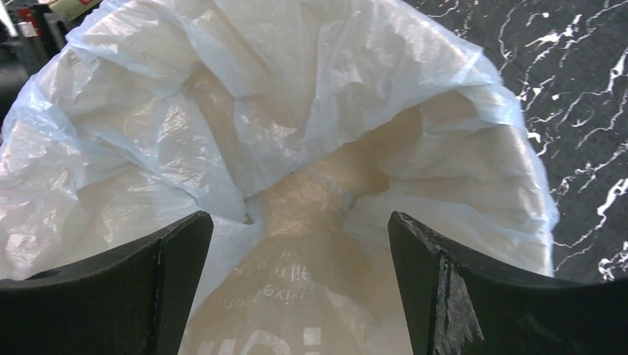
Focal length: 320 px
Query: Say the depth of the spot at pixel <101, 224>. Tell me briefly.
Result: Somewhere near 7.2 inches.
Query: How far does the spot at pixel <471, 279> sit from the spot at pixel <327, 27>? Answer in a sentence.
Result: I get 4.1 inches.
Query: Tell me the distance between the spot at pixel <374, 194> and the spot at pixel <72, 103>. Answer in a sentence.
Result: My estimate is 7.7 inches.
Query: Less than 7 inches between the lens and the spot at pixel <72, 103>? Return a boolean.
Result: true
Query: Does the spot at pixel <213, 153> appear closer to the camera than the spot at pixel <374, 194> in this picture? Return a boolean.
Result: true
Query: In terms of depth, which comes first from the camera: the spot at pixel <471, 279> or the spot at pixel <327, 27>? Tell me briefly.
Result: Looks like the spot at pixel <471, 279>.
